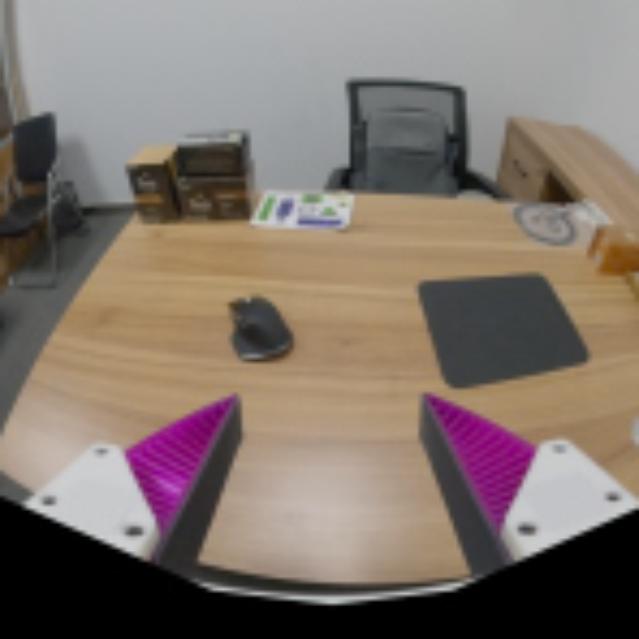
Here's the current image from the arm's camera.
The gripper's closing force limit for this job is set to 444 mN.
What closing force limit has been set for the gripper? 444 mN
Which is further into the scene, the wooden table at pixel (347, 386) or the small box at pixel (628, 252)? small box
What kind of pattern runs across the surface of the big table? Wood grain
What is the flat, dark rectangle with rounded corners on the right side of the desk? It looks like a mouse mat.
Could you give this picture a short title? Robot gripper over an office desk
